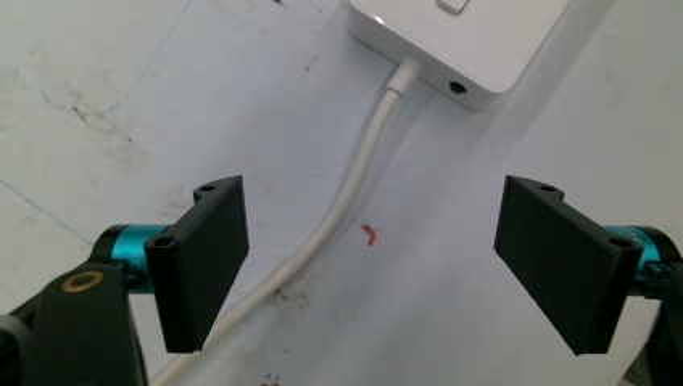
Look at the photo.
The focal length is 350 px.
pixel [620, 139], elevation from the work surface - 0 cm
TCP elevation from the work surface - 7 cm
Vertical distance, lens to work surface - 18 cm
